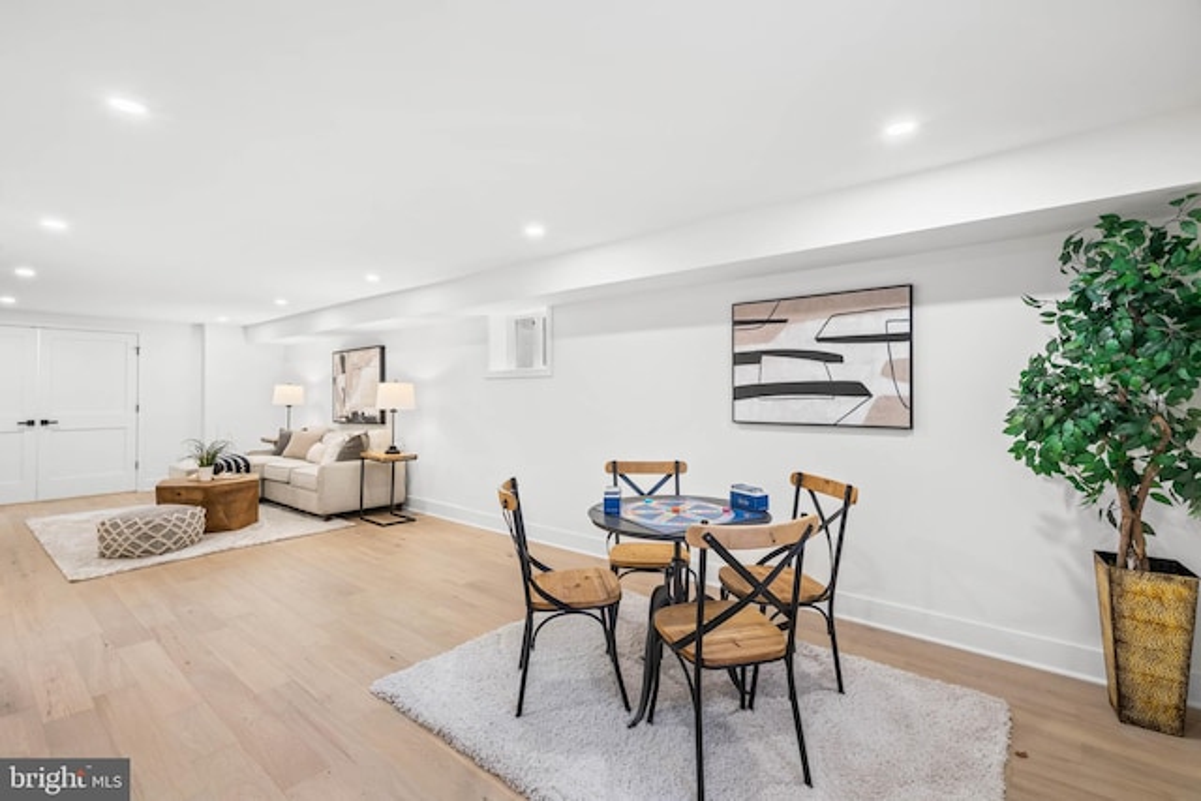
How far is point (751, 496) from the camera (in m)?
2.64
